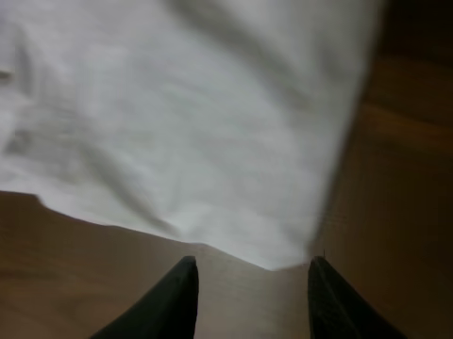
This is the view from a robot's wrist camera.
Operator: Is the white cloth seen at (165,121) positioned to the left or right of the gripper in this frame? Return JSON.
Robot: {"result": "left"}
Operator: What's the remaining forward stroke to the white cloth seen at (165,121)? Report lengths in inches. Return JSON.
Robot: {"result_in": 4.4}
